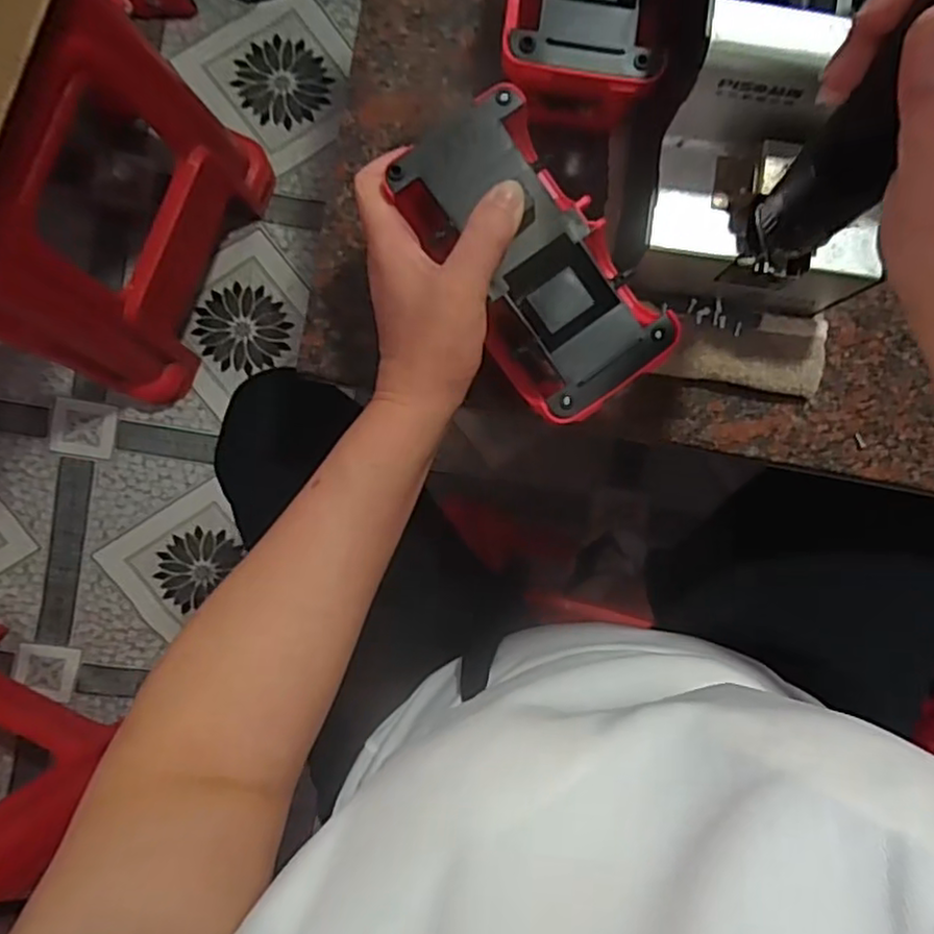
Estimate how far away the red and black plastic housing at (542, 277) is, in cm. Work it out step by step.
Opposite edges: (442, 123), (624, 389)
Actual span ≈ 16.1 cm
Span in the image = √((624 - 442)² + (389 - 123)²) = 322 px
Focal length ≈ 690 px
Distance from the camera = focal length × actual span / span in the image = 690 × 16.1 / 322 = 34.5 cm
